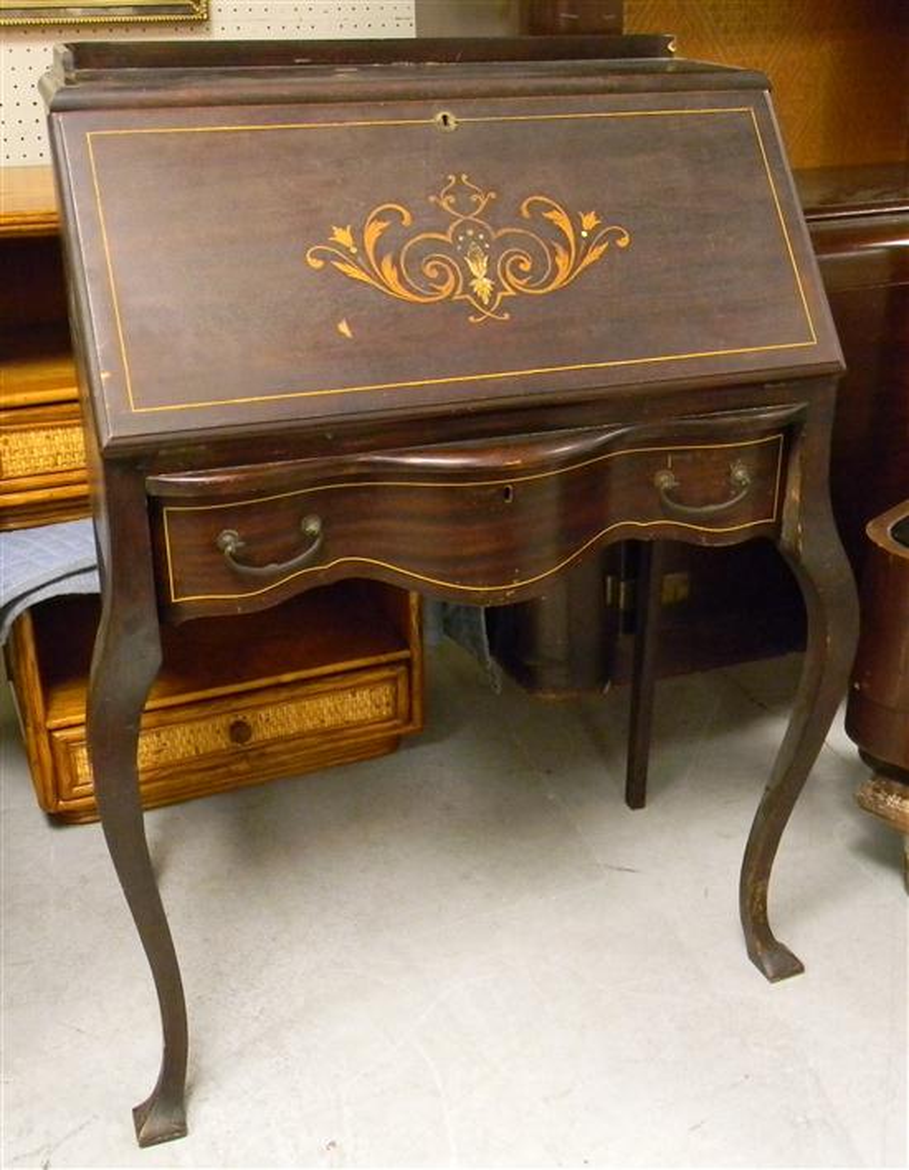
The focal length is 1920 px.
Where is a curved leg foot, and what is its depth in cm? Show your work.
Pixel: (121, 784)
Opposite edges: (111, 471), (166, 1141)
Size in pixels = √((166 - 111)² + (1141 - 471)²) = 672 px
Actual size ≈ 65.5 cm
Depth = focal length × actual size / size in pixels = 1920 × 65.5 / 672 = 187.1 cm
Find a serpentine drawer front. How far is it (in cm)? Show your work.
Pixel: (466, 516)
Opposite edges: (164, 556), (779, 476)
Size in pixels = √((779 - 164)² + (556 - 476)²) = 620 px
Actual size ≈ 61.2 cm
Depth = focal length × actual size / size in pixels = 1920 × 61.2 / 620 = 189.5 cm
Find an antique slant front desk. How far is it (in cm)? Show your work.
Pixel: (433, 352)
Opposite edges: (86, 377), (830, 328)
Size in pixels = √((830 - 86)² + (377 - 328)²) = 746 px
Actual size ≈ 73.3 cm
Depth = focal length × actual size / size in pixels = 1920 × 73.3 / 746 = 188.7 cm
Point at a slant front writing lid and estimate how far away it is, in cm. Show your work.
Pixel: (428, 255)
Opposite edges: (78, 268), (805, 242)
Size in pixels = √((805 - 78)² + (268 - 242)²) = 727 px
Actual size ≈ 71.0 cm
Depth = focal length × actual size / size in pixels = 1920 × 71.0 / 727 = 187.5 cm
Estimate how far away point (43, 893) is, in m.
2.440
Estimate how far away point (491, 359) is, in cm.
187.3
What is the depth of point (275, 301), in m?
1.818
